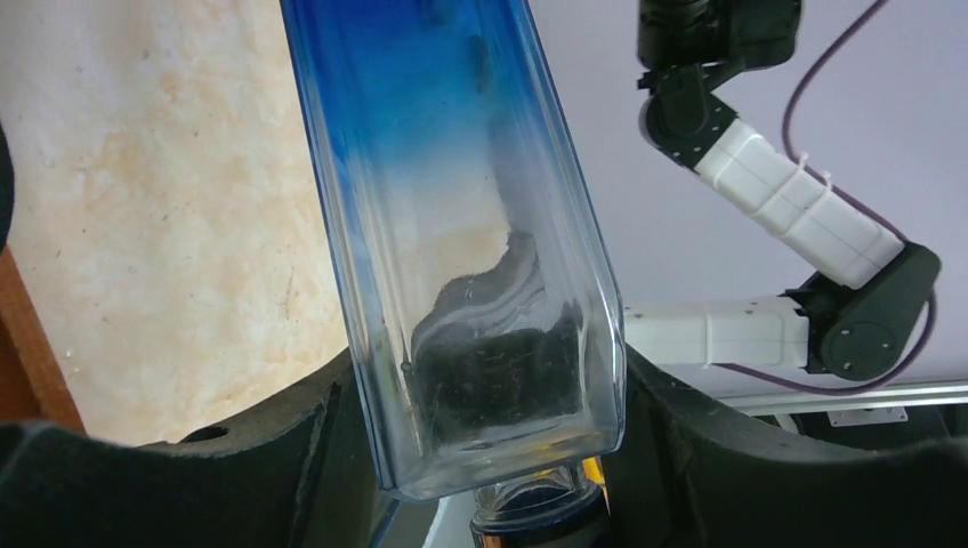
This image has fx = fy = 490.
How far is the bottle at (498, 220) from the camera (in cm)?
10.3
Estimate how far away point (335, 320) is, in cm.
32.8
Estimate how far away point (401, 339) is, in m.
0.098
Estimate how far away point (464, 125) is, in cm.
10.6
